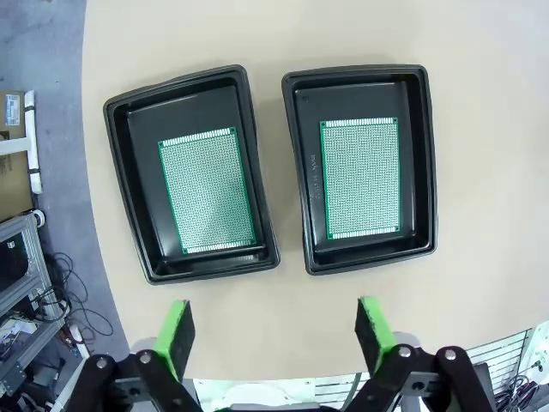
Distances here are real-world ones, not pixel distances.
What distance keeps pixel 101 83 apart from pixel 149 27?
0.08 m

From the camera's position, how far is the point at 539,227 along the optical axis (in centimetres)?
31.9

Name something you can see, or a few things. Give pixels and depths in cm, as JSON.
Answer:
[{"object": "tray", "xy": [147, 159], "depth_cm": 28.9}]

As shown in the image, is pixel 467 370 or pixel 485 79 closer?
pixel 467 370

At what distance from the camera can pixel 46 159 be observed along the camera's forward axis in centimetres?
116.3

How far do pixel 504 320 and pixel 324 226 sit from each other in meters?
0.34

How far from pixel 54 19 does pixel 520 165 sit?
5.661 feet

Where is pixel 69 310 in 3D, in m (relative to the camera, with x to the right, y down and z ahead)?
(-1.108, 0.543, 1.348)

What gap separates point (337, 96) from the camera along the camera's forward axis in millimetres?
276

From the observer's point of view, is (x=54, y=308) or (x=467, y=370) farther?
(x=54, y=308)

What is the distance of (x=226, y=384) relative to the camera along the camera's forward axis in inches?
20.91

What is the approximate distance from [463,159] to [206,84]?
0.917ft

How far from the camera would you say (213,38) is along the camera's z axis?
0.863ft

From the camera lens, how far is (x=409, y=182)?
0.30m

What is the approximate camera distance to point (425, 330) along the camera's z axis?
35.5 centimetres

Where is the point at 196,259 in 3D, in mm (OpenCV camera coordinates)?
(-82, 52, 315)

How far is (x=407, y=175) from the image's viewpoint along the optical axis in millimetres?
298

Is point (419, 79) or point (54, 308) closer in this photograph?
point (419, 79)
